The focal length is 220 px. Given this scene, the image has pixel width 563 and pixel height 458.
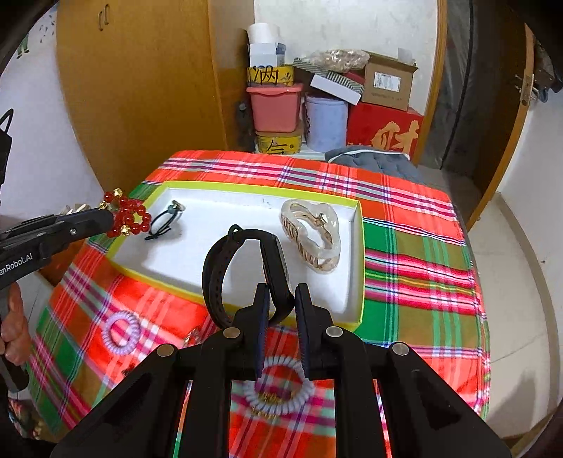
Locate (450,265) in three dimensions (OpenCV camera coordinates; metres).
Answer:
(0.222, 0.038, 0.215)

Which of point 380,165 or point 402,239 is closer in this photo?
point 402,239

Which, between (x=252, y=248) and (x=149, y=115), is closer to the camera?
(x=252, y=248)

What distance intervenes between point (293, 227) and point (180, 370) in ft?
0.592

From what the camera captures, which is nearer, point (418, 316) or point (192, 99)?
point (418, 316)

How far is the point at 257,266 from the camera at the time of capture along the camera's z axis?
0.226m

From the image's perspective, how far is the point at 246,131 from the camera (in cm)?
80.9

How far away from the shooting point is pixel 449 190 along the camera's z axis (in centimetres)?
120.2

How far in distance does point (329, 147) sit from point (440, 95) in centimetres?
105.2

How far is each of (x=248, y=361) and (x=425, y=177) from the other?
1.685 meters

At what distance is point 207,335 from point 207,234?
4.96 inches

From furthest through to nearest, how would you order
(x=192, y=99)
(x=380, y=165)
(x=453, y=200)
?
1. (x=453, y=200)
2. (x=380, y=165)
3. (x=192, y=99)

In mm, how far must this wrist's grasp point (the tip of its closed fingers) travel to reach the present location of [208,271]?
48

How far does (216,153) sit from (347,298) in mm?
365

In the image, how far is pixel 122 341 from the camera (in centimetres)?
16.4

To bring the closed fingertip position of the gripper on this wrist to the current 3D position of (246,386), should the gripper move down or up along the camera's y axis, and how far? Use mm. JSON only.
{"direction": "down", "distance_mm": 84}

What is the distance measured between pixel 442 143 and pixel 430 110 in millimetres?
547

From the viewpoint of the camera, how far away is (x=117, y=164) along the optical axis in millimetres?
749

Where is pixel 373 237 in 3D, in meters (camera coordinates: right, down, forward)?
(0.116, 0.002, 0.251)

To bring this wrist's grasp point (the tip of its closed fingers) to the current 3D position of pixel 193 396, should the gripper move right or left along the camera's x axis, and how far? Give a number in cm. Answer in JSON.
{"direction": "left", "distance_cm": 2.5}

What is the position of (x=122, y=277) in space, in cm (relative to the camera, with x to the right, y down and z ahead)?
(-19.7, 5.1, 21.5)

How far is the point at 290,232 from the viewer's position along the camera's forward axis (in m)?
0.241

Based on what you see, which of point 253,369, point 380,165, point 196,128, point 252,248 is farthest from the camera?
point 380,165

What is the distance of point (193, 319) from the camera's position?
0.615 feet

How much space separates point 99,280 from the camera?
0.209 m

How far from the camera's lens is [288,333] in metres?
0.181

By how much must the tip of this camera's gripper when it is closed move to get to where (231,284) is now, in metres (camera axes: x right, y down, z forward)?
(-0.050, 0.012, 0.084)
